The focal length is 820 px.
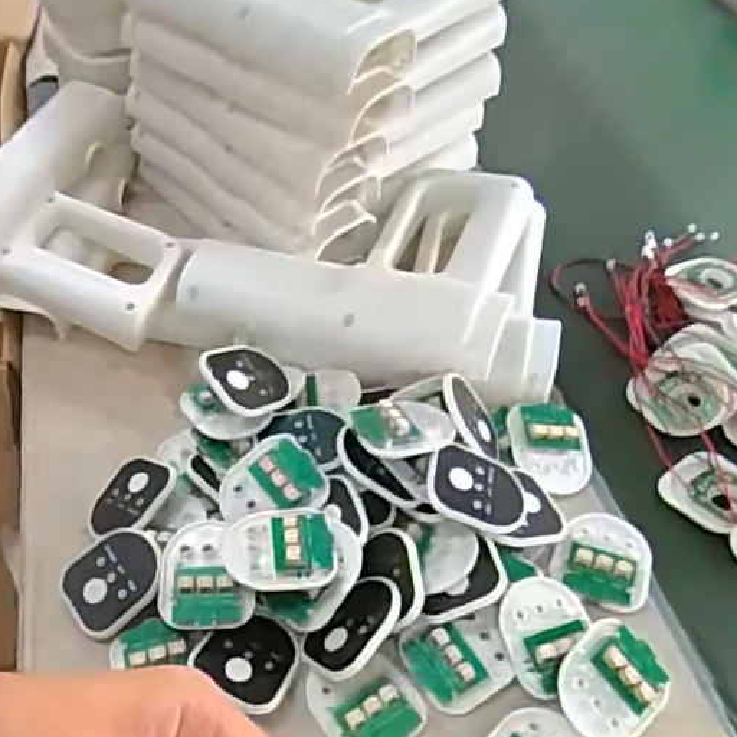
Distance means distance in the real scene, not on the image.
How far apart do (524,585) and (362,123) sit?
0.957 ft

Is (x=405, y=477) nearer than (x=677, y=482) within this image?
Yes

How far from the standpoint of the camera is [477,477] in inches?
17.93

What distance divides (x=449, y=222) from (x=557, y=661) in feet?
1.137

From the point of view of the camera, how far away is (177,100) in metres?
0.583

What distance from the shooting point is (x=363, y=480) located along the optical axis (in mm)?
456

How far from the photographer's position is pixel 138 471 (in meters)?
0.466

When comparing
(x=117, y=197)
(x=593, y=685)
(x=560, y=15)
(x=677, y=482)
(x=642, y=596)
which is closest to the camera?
(x=593, y=685)

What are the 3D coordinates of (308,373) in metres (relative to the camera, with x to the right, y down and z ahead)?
(-0.040, 0.004, 0.530)

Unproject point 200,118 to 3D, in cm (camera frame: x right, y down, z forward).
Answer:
(-11.8, -17.1, 57.7)

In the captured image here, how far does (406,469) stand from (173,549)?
134 mm

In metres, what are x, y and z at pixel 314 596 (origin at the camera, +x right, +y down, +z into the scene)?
(-0.028, 0.115, 0.407)

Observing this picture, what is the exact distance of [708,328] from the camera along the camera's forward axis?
0.600m

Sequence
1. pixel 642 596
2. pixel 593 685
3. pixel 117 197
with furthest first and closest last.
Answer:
pixel 117 197 > pixel 642 596 > pixel 593 685

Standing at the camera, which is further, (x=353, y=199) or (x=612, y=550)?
(x=353, y=199)

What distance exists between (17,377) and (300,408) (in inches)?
8.14

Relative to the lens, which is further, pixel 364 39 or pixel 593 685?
pixel 364 39

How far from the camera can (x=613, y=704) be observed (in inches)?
15.88

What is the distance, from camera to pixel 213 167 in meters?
0.593

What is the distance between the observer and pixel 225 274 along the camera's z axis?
56.0 centimetres

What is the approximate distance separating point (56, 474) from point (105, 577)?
9.8cm

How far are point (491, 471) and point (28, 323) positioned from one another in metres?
0.326

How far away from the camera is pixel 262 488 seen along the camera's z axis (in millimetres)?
444
